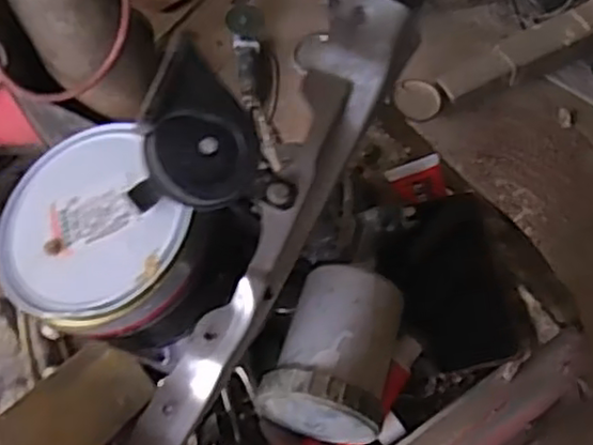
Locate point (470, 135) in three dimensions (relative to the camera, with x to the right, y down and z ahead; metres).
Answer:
(0.447, -0.220, 1.748)

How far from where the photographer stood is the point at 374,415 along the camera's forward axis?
1.754ft

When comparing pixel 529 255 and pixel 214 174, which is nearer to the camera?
pixel 214 174

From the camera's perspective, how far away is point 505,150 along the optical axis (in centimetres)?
173.5

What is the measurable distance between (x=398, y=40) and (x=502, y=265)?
0.737 feet

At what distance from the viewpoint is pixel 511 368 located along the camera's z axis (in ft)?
1.990

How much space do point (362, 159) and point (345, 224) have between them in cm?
8.8

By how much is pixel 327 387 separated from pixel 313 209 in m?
0.136

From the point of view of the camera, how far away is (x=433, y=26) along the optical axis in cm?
197.7

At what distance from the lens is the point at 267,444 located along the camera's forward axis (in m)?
0.586

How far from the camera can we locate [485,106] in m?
1.768

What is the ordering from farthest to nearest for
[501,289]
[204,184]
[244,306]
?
[501,289]
[244,306]
[204,184]

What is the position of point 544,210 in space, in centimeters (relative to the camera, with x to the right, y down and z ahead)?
(61.1, -3.0, 166.9)

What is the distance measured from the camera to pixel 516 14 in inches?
78.47

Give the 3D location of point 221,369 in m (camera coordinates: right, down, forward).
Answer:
(-0.050, 0.105, 0.515)

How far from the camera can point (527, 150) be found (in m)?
1.737

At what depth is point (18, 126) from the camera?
1592 mm

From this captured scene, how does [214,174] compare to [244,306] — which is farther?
[244,306]

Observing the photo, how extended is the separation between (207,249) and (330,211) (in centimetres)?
15.8

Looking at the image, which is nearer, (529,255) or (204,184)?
(204,184)

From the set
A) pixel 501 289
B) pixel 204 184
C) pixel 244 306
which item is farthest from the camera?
pixel 501 289

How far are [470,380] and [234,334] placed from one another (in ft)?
0.737

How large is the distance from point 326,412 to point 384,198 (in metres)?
0.241
